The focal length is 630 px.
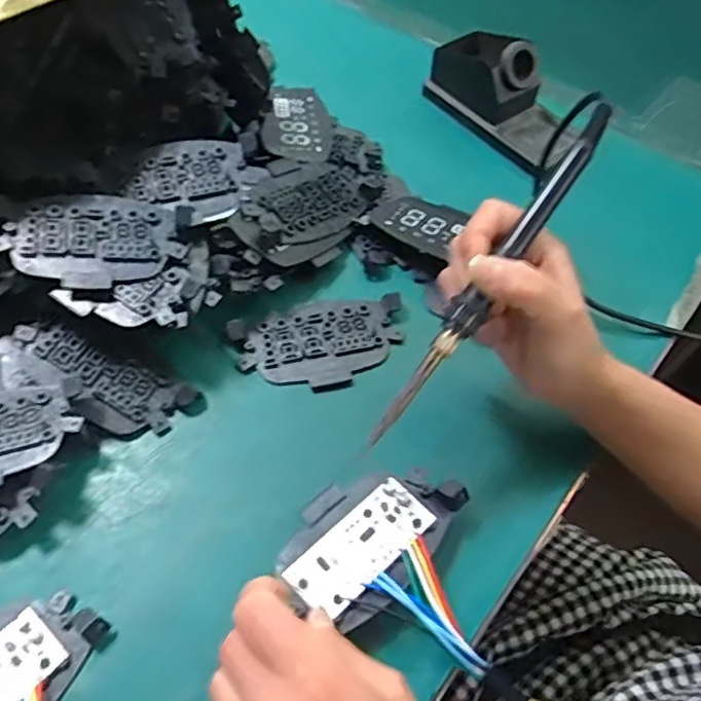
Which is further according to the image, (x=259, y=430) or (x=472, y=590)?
(x=259, y=430)

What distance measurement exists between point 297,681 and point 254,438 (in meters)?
0.174

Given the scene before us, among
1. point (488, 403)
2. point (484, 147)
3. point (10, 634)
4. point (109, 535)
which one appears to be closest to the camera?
point (10, 634)

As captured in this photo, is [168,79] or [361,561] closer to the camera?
[361,561]

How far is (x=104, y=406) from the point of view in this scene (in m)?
0.399

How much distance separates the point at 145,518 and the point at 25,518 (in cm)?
6.4

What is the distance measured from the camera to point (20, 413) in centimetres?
37.7

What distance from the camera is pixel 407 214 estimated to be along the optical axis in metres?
0.489

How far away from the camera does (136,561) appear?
0.359 metres

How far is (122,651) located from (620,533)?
46.7cm

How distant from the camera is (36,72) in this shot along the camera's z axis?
0.437m

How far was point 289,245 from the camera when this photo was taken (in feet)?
1.478

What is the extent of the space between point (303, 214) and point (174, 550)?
249 mm

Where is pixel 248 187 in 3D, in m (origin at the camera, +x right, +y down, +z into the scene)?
(-0.072, -0.115, 0.448)

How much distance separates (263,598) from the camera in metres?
0.266

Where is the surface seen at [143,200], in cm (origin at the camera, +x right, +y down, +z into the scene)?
(-14.1, -10.2, 43.1)

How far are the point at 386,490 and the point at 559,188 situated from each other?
189 millimetres

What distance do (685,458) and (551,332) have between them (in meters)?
0.126

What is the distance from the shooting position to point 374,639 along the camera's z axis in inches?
13.41

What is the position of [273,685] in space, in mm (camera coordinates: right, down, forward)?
(-31, 133, 252)

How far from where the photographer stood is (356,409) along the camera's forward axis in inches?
16.27

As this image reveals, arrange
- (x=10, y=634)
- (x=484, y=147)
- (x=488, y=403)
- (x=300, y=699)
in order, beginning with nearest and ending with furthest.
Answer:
(x=300, y=699) < (x=10, y=634) < (x=488, y=403) < (x=484, y=147)

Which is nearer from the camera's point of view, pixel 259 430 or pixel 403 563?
pixel 403 563
